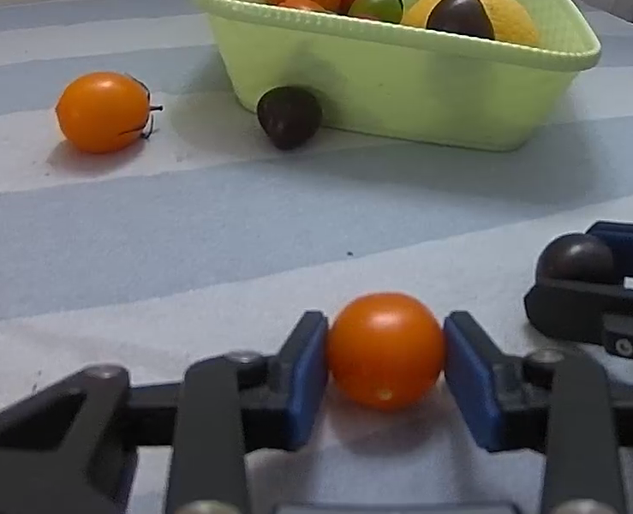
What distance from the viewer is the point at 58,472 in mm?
71

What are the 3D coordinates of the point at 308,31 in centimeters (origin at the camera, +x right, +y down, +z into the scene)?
(-0.4, -8.2, 22.3)

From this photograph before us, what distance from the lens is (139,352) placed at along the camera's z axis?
0.168 meters

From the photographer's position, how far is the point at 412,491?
14.5cm

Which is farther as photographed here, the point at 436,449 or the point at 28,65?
the point at 28,65

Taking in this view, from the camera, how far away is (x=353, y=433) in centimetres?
15.5

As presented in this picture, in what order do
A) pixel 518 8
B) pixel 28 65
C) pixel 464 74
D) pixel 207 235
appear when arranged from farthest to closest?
1. pixel 28 65
2. pixel 518 8
3. pixel 464 74
4. pixel 207 235

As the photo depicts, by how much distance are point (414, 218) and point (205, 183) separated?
0.076 m

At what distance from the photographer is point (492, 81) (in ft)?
0.760

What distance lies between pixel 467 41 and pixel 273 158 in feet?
0.282

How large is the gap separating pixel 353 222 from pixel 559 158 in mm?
111

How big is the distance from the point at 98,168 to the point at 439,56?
13.5 cm

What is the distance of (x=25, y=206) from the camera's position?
20.7 centimetres

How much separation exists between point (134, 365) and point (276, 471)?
0.157 ft

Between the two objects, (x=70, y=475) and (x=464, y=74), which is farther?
(x=464, y=74)

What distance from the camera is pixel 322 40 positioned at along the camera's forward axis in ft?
0.756

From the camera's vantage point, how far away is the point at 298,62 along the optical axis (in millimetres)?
242

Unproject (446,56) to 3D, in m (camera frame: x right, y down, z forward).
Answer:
(0.048, -0.074, 0.225)

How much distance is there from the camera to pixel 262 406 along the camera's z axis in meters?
0.107

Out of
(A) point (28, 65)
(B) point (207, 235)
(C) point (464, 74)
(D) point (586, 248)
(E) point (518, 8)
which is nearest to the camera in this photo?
(D) point (586, 248)

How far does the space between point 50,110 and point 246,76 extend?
0.089 meters

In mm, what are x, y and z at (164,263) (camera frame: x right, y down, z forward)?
(-47, 3, 195)
